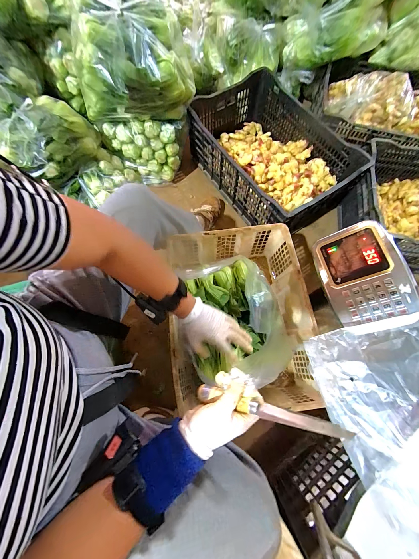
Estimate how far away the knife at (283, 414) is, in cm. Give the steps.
Edge pixels: (197, 391), (354, 434)
Actual size across the view: about 21.5 cm
Size in pixels = sqrt((354 - 197)^2 + (434 - 391)^2) = 163 px
Focal length: about 220 px
Distance from the camera = focal length * actual size / size in pixels = 220 * 21.5 / 163 = 29.0 cm
